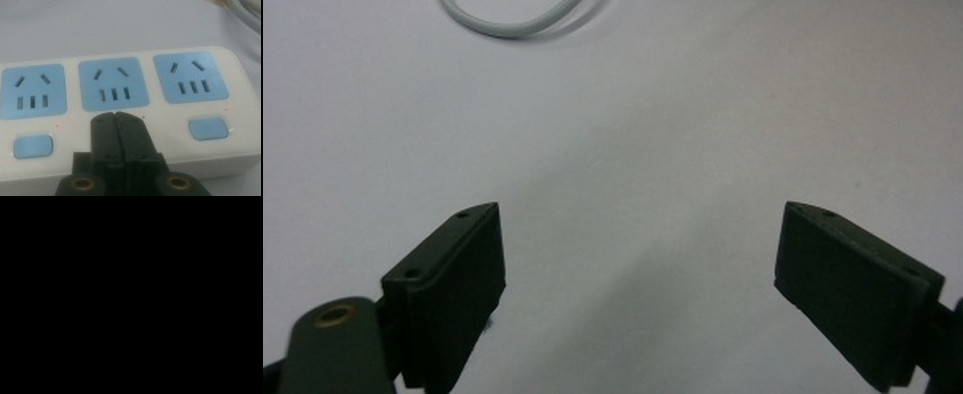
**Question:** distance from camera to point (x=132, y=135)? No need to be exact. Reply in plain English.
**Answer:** Looks like 4 inches.

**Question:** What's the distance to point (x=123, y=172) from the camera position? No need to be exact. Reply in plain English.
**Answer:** I'd say 3 inches.

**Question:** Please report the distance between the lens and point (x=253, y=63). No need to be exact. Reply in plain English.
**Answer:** I'd estimate 9 inches.

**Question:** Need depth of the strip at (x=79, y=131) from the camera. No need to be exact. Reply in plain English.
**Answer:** 5 inches from the camera.

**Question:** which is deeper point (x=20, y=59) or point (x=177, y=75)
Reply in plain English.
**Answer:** Point (x=20, y=59), by depth.

